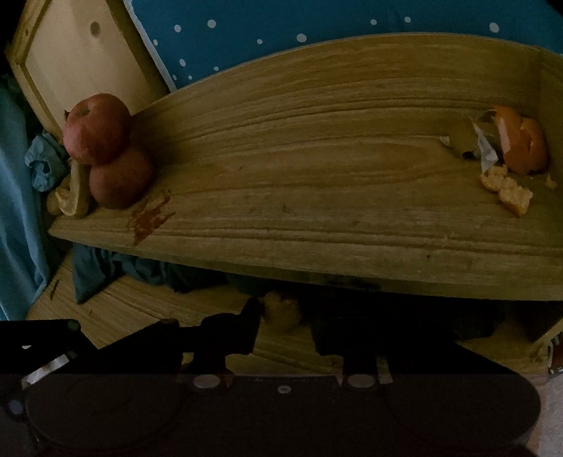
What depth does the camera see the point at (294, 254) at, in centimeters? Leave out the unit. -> 12
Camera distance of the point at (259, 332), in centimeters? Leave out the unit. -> 17
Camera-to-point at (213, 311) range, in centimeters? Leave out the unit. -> 20
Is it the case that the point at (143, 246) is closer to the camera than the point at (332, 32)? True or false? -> false
